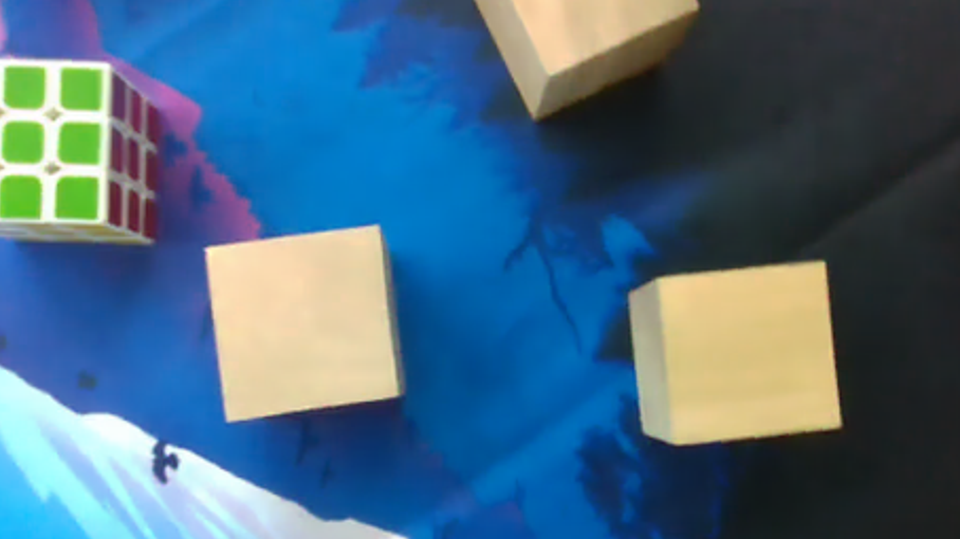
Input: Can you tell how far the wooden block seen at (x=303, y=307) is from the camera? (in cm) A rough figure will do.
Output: 32
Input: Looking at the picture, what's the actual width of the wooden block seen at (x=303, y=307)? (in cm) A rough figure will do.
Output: 6
